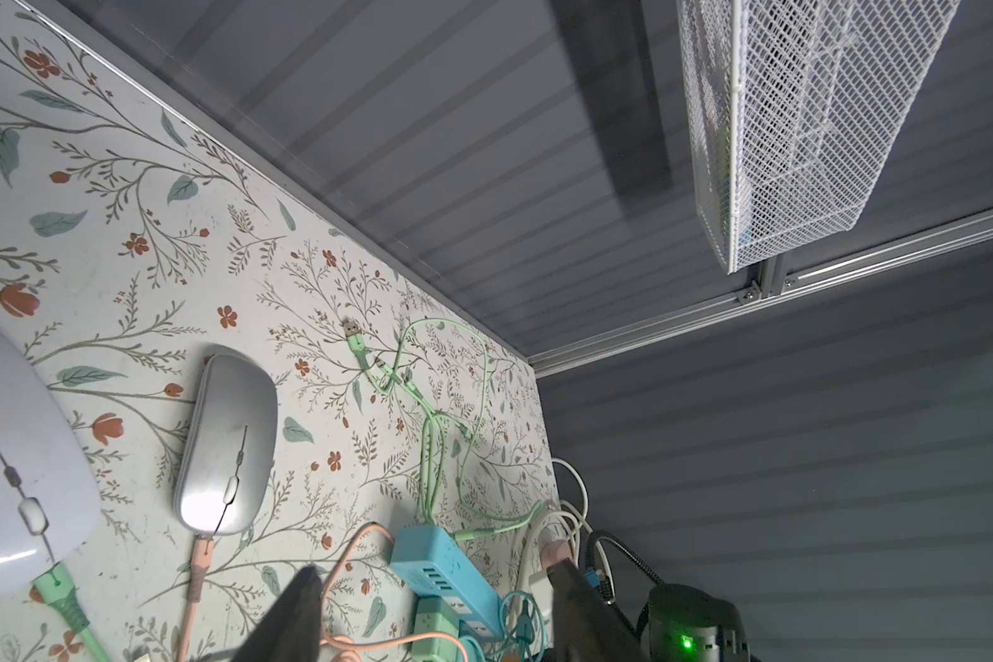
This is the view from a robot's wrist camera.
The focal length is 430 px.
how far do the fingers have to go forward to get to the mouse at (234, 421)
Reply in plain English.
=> The axial distance from the jaws to the mouse at (234, 421) is 0.160 m.
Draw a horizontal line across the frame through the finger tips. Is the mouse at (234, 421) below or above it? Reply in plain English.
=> In the frame, the mouse at (234, 421) is above the finger tips.
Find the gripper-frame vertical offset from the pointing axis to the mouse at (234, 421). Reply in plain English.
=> For the arm to point straight at the mouse at (234, 421), its up/down shift in the gripper's own frame is 0.077 m down.
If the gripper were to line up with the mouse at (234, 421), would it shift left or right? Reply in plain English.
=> In this image, the mouse at (234, 421) sits on the gripper's left.
